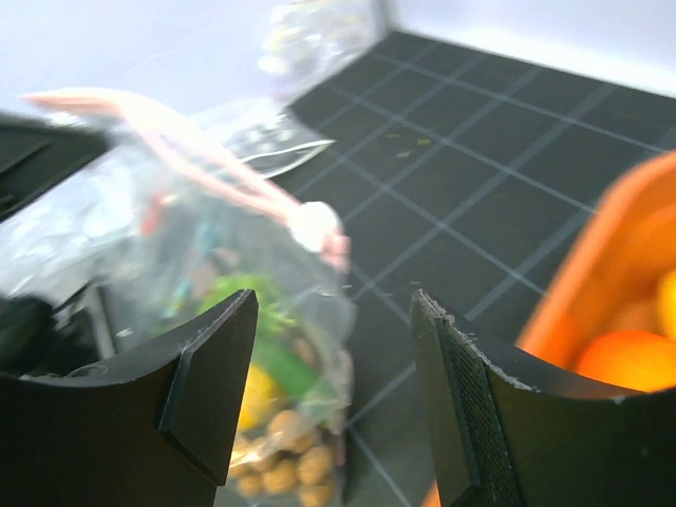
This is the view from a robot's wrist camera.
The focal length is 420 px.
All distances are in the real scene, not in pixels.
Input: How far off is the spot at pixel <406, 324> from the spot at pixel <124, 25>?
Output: 599 mm
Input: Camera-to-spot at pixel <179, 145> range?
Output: 198 mm
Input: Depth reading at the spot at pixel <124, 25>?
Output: 611 mm
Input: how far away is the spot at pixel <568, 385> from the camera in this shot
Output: 67 mm
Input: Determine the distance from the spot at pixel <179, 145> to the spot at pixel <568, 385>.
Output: 189 mm
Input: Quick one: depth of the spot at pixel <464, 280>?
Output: 422 mm
